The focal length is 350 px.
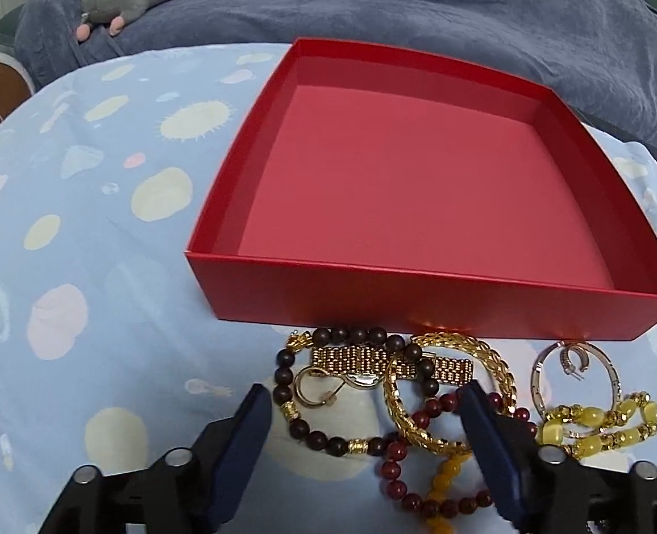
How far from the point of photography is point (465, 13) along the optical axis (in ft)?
2.531

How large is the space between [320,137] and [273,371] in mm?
169

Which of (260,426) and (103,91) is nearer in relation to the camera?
(260,426)

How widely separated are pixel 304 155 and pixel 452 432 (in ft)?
0.611

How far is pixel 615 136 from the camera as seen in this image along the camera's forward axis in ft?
1.102

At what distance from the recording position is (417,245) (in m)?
0.186

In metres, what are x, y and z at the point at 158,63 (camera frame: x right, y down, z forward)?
(-0.223, -0.263, 0.356)

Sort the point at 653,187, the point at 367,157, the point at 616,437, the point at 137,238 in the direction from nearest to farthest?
1. the point at 616,437
2. the point at 137,238
3. the point at 367,157
4. the point at 653,187

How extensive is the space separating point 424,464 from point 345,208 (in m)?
0.140

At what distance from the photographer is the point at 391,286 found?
0.122m

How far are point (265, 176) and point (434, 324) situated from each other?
136 mm

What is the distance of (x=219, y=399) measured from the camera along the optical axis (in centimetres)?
13.3

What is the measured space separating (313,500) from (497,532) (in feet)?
0.255

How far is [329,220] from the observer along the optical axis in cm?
19.2

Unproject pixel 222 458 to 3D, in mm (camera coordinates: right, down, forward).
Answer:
(-27, 45, 72)

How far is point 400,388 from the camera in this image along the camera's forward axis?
13.9 centimetres

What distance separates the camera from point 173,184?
0.210 meters

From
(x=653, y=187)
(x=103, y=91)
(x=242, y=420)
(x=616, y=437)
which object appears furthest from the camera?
(x=103, y=91)

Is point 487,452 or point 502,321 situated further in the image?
point 502,321

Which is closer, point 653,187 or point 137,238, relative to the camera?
point 137,238

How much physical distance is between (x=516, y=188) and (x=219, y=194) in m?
0.201

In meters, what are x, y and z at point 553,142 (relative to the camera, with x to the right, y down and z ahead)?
(0.199, -0.118, 0.255)

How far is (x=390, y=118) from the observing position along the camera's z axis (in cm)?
26.3
